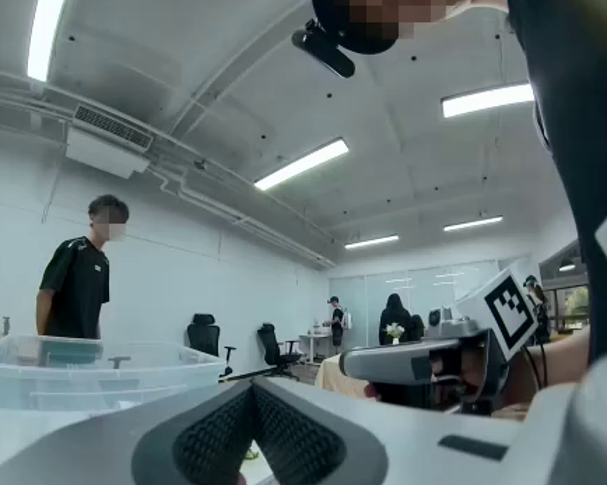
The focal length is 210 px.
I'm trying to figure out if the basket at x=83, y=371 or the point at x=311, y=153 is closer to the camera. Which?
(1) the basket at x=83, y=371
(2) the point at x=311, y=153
1
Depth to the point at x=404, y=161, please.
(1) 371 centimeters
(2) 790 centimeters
1
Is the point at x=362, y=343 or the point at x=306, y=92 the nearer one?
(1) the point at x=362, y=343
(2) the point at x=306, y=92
2
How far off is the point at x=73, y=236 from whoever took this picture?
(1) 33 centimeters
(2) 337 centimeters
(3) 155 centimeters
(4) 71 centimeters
3
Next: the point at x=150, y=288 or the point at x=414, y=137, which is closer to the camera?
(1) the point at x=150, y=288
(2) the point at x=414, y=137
1
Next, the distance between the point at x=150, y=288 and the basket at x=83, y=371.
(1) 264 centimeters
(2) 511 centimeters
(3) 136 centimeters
1
